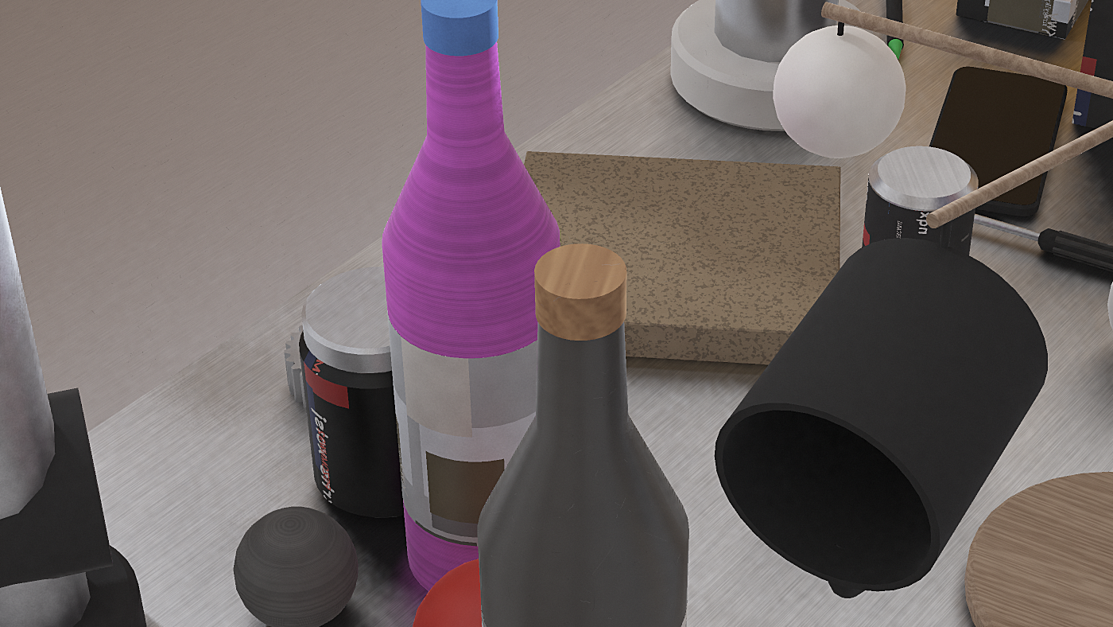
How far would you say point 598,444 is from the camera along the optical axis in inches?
27.65

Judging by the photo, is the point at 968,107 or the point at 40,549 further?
the point at 968,107

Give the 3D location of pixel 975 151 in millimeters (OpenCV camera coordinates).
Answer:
(252, -97, 1253)

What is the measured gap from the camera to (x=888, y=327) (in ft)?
2.192

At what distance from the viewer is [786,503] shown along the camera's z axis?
71.0 centimetres

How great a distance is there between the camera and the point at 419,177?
33.78 inches

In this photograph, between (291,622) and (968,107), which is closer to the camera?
(291,622)

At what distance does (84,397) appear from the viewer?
6.771 feet

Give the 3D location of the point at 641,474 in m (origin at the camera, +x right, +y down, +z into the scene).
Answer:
(0.029, 0.055, 0.717)

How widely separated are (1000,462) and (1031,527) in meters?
0.063

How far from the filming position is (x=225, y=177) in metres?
2.365

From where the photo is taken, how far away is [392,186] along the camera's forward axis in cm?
234.6

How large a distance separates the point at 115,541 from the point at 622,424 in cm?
39.3

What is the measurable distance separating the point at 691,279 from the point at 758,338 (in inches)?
2.22

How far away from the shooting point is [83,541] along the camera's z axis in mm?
870

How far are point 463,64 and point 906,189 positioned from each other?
277 mm

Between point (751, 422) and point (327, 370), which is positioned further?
point (327, 370)

